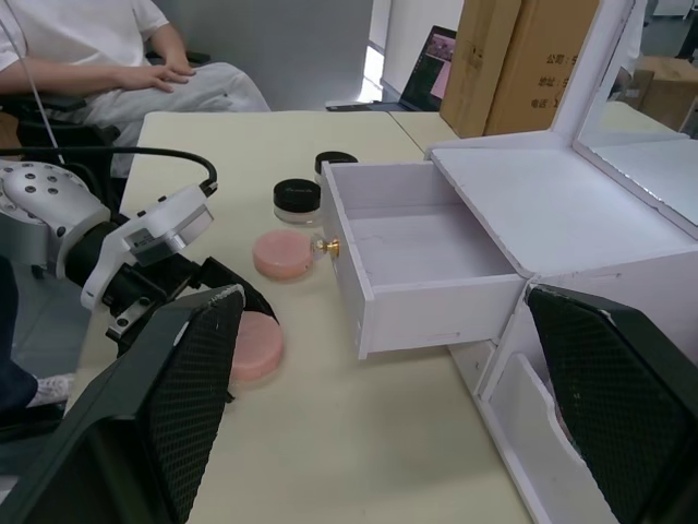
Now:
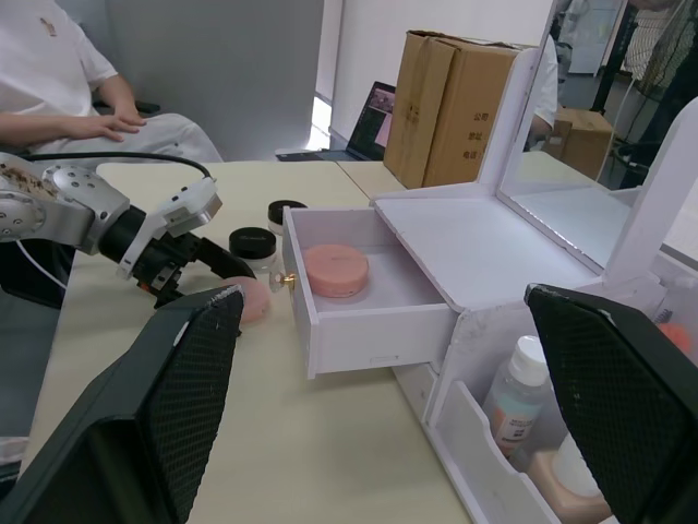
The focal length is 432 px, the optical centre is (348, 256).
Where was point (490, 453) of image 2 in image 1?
[553, 438]
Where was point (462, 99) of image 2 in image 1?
[535, 39]
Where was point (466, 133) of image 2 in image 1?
[536, 78]
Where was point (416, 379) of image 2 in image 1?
[472, 352]
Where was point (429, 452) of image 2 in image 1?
[479, 427]
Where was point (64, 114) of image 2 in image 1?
[118, 64]
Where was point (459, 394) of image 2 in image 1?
[520, 369]
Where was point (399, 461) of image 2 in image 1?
[447, 434]
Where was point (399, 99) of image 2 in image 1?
[461, 42]
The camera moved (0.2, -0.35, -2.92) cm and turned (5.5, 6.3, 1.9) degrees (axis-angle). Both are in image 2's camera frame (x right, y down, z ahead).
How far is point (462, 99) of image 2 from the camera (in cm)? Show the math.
Match in image 1: (535, 39)
Lens distortion: small
Corrected for the turn = (535, 39) rotated by (-5.5, -6.3, -1.9) degrees = (469, 91)
Shift in y = 91 - 99 = -8 px, too small to triangulate
Estimated depth ~ 62.4 cm
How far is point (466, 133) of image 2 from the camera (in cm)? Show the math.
Match in image 1: (536, 78)
Lens distortion: small
Corrected for the turn = (536, 78) rotated by (-5.5, -6.3, -1.9) degrees = (472, 126)
Shift in y = 126 - 133 = -7 px, too small to triangulate
Estimated depth ~ 66.0 cm
